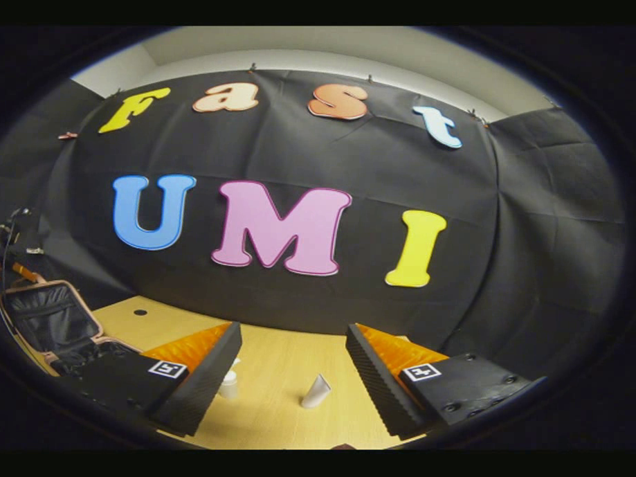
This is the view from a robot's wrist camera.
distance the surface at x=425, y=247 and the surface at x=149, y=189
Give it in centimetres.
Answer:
97.7 centimetres
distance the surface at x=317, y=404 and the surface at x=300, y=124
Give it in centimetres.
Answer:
85.2 centimetres
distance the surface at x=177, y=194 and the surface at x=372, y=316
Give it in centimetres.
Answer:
80.7 centimetres
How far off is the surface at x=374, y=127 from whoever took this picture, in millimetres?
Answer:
574 millimetres
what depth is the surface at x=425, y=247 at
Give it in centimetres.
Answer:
63.8 centimetres
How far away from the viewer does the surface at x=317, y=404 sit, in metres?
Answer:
0.312 metres
